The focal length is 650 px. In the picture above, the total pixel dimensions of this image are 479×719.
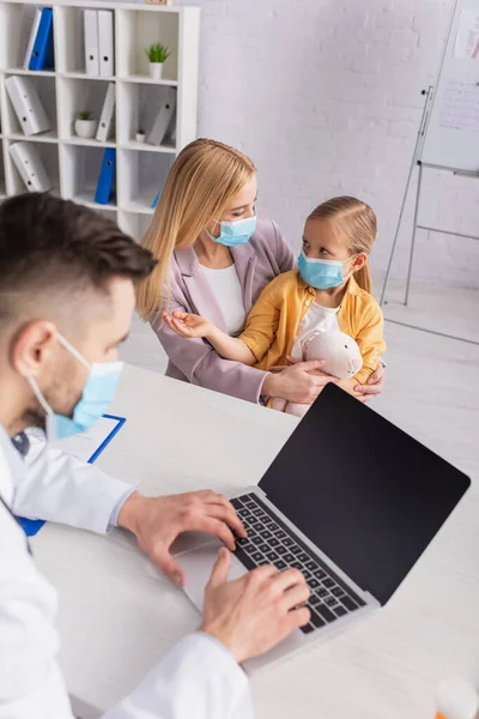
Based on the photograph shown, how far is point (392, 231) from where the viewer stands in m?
4.02

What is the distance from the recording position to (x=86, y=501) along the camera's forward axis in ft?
3.34

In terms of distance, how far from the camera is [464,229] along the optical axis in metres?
3.94

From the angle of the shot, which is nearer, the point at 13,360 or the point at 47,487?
the point at 13,360

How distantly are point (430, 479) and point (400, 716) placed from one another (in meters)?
0.30

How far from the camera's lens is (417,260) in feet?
13.5

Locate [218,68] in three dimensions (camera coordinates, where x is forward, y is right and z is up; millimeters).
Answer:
(3797, -122, 1690)

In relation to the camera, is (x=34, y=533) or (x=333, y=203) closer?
(x=34, y=533)

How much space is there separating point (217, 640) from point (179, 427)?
558 mm

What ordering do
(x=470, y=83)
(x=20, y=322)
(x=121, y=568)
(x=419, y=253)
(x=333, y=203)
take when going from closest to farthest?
(x=20, y=322), (x=121, y=568), (x=333, y=203), (x=470, y=83), (x=419, y=253)

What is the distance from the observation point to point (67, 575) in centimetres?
93

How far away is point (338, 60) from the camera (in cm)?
367

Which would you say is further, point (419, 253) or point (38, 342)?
point (419, 253)

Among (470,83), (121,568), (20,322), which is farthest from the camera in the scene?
(470,83)

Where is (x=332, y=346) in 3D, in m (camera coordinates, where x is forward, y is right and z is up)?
(1.66, 0.24, 0.03)

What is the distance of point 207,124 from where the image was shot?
3.95 m

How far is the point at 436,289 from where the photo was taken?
4.09 m

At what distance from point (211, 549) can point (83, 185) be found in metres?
3.56

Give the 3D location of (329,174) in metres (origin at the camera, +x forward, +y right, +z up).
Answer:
(3.92, 0.54, 1.11)

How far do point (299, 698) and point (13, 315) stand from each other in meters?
0.57

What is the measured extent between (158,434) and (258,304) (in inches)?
25.3

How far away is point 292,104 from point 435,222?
1.11 metres

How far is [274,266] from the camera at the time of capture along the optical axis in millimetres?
1906
